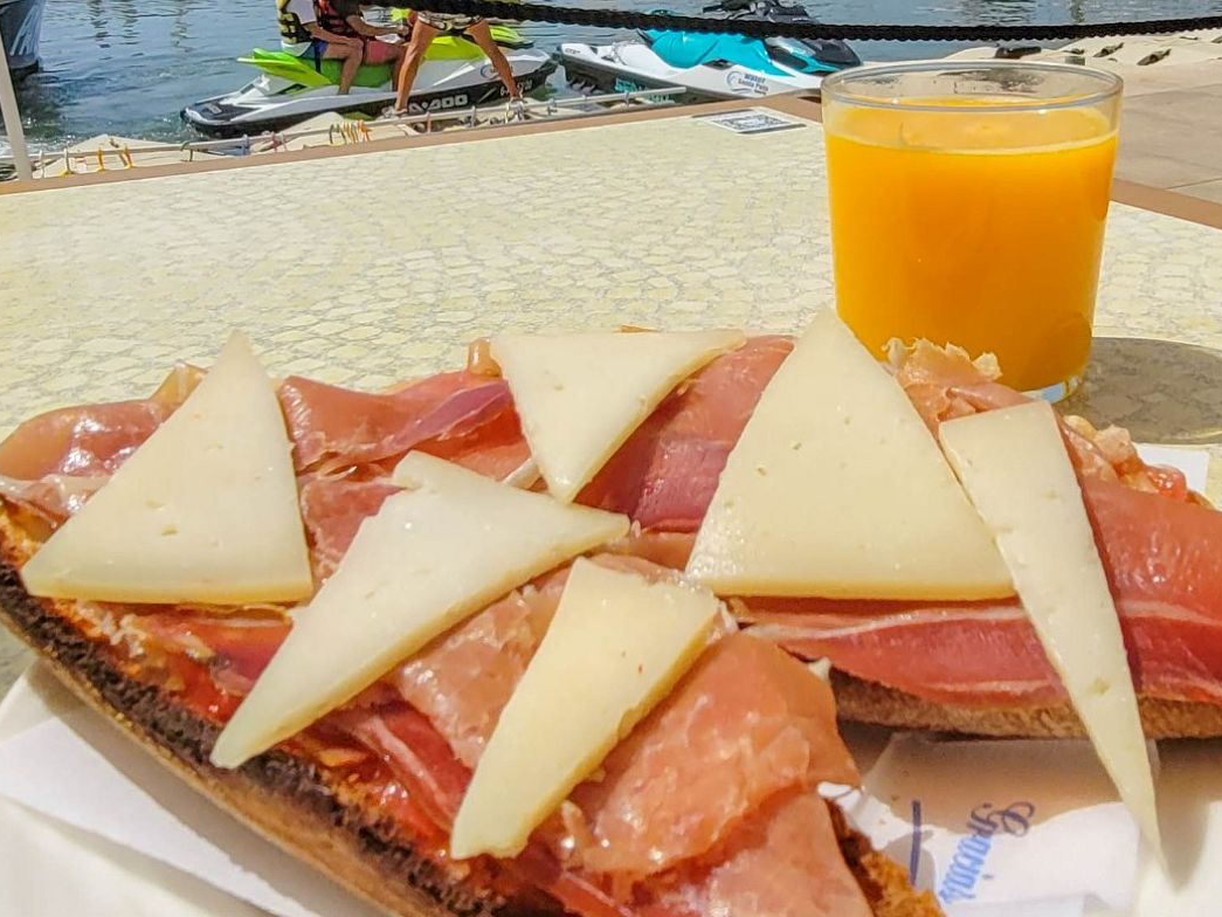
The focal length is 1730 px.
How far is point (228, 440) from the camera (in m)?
0.338
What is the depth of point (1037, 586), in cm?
30.1
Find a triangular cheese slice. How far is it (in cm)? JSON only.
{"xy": [1056, 578], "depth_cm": 30.2}
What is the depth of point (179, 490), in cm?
32.3
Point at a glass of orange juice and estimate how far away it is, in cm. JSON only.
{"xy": [973, 208], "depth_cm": 46.0}
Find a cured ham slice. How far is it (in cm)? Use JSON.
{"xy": [708, 762], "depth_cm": 28.4}
